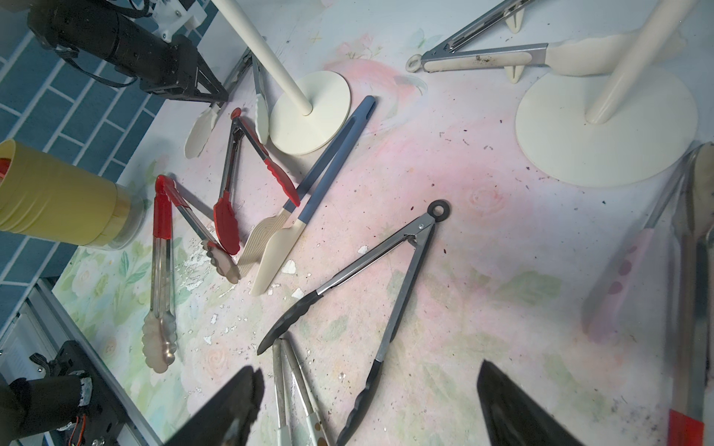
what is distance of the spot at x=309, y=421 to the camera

Approximately 0.251 meters

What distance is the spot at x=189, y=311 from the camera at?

Approximately 0.363 meters

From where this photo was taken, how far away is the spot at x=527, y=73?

Approximately 0.294 meters

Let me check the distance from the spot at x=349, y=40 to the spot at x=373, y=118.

Approximately 0.162 meters

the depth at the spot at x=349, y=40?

Approximately 0.411 meters

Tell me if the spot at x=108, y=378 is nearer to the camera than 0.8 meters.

Yes

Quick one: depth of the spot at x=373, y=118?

Approximately 0.349 meters

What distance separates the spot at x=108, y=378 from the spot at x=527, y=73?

Approximately 0.695 meters

